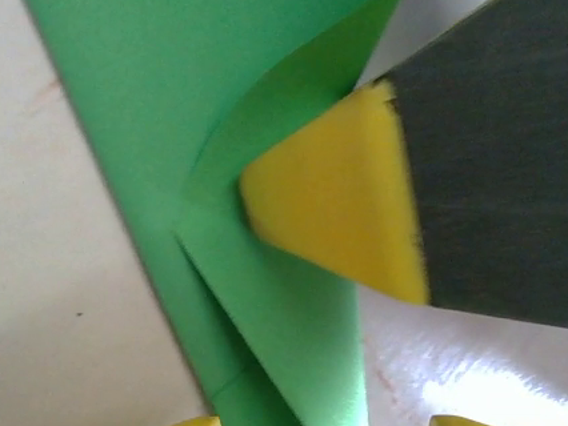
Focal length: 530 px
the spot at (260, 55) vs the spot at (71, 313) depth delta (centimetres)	2.2
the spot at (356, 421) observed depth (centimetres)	13.4
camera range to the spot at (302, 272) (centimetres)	11.9
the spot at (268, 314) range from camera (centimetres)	11.3
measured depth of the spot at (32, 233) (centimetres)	8.6
